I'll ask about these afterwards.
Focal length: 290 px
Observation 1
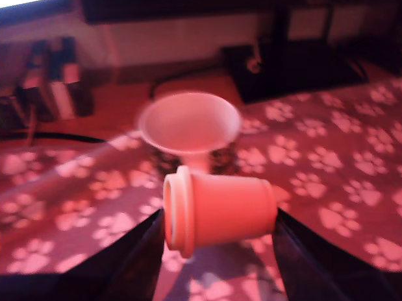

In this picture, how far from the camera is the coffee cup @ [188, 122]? 28.1 cm.
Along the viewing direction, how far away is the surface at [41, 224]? 25.8 cm.
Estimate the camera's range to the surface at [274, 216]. 11.6 cm.
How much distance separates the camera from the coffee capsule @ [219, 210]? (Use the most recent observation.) 10.6 cm.
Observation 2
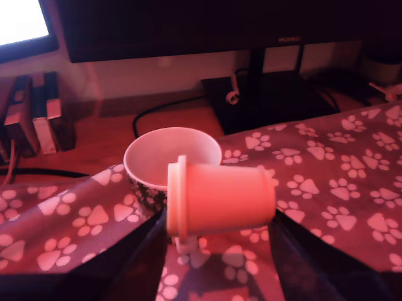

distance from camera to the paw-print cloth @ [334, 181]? 32.7 cm.
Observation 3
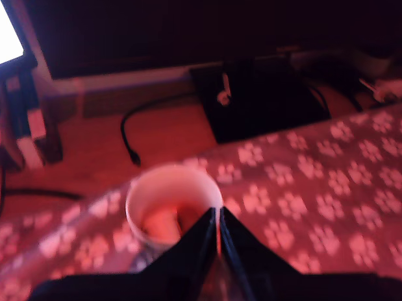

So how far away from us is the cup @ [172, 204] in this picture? 30.7 cm.
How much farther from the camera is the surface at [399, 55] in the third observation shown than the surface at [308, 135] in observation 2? 17.6 cm.
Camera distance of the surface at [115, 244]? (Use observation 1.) 9.6 cm.
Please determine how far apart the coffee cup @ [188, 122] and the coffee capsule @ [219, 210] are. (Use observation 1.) 18.2 cm.
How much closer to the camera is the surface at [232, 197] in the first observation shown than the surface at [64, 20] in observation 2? 19.6 cm.
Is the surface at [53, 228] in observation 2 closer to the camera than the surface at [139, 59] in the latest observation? Yes.
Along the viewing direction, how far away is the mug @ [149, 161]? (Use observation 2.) 27.9 cm.
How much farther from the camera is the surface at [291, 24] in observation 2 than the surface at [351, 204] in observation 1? 9.8 cm.
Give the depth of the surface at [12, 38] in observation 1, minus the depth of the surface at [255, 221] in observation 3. 10.6 cm.
